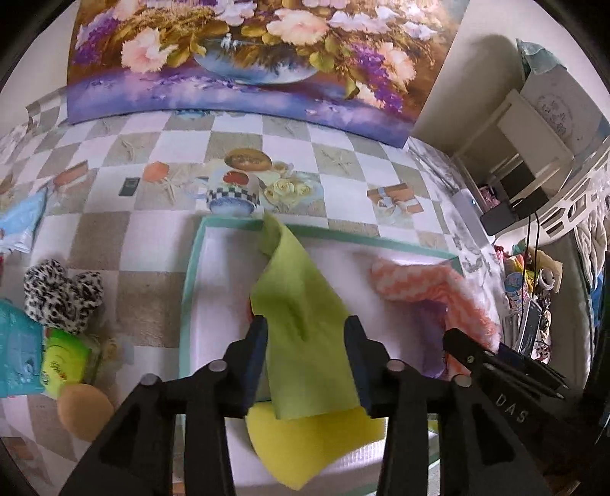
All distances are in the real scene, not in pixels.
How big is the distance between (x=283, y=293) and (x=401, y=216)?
21.6 cm

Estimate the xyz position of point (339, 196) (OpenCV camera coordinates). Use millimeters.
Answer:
(41, -76, 262)

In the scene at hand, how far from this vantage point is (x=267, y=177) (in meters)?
0.239

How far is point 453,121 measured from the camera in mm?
406

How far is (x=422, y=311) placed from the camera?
0.210 meters

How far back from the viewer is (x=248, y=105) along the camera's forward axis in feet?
0.882

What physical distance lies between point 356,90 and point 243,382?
37.5 cm

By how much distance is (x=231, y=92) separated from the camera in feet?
0.811

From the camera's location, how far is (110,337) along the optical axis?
132 mm

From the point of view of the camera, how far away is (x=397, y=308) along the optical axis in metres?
0.224

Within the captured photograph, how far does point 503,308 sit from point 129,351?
53.3 cm

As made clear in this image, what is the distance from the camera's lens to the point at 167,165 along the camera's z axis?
0.206 meters

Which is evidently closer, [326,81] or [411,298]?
[411,298]

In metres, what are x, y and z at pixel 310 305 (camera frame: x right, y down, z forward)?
(0.004, 0.030, 0.157)

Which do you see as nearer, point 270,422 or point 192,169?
point 270,422

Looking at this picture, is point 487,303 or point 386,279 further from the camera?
point 487,303

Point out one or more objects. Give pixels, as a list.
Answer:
- large floral painting (244, 57)

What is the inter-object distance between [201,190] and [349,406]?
0.736 ft
